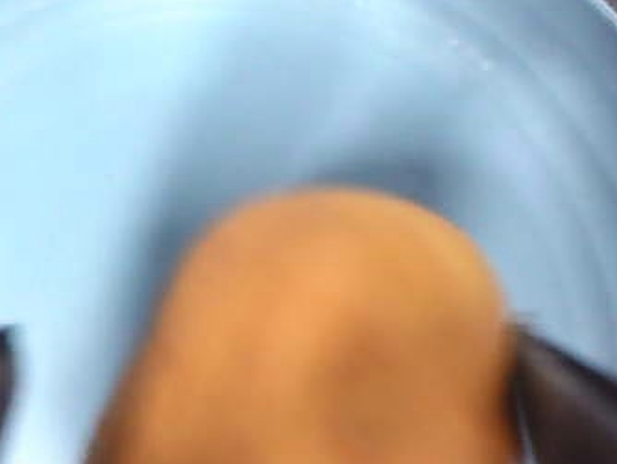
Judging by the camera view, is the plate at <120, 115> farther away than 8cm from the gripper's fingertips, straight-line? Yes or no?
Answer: no
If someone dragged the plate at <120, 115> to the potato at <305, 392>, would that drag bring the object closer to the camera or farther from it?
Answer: closer
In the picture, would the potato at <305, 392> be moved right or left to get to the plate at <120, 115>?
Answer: left
